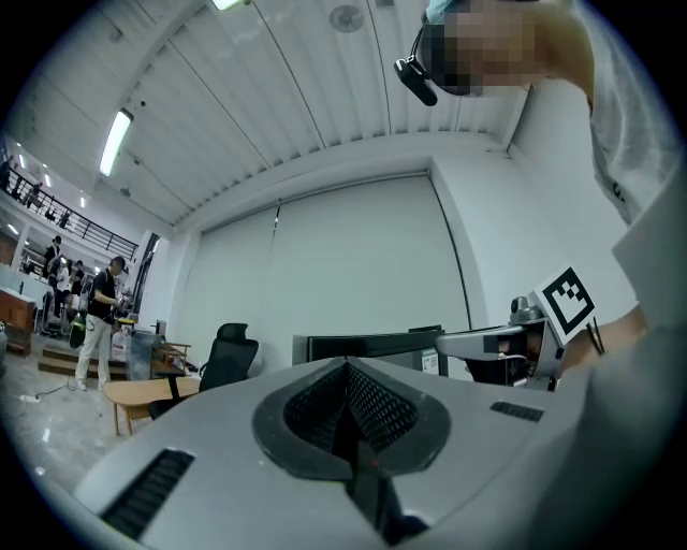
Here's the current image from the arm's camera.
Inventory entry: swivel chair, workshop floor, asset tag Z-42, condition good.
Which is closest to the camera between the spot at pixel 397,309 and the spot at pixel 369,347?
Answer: the spot at pixel 369,347
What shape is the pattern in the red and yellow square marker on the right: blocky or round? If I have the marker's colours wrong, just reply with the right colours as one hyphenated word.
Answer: Black-and-white
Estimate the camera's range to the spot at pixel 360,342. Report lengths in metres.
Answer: 0.32m
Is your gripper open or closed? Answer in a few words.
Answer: It looks closed.
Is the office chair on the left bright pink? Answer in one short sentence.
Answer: No, the office chair is black.
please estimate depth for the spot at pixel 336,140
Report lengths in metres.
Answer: 1.43m
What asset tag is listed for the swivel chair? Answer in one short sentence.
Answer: The swivel chair's asset tag is Z-42.
